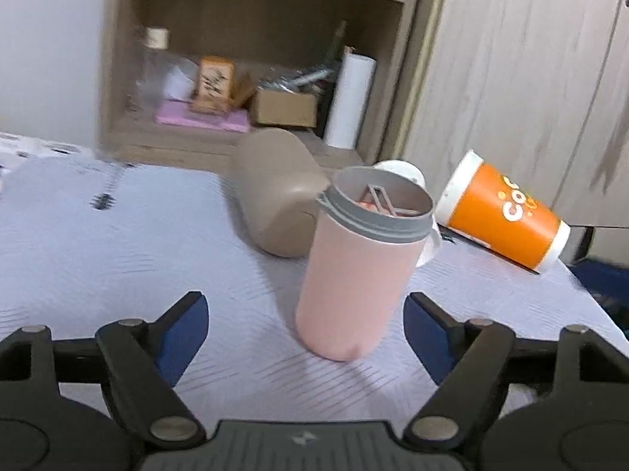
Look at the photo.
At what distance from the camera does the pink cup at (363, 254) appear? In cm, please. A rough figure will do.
22cm.
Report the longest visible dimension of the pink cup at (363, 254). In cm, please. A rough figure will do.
12cm.
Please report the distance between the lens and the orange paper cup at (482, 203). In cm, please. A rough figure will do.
41cm.
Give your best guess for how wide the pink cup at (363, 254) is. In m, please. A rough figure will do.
0.06m.
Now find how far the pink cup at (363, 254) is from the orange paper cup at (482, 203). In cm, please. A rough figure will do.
24cm.
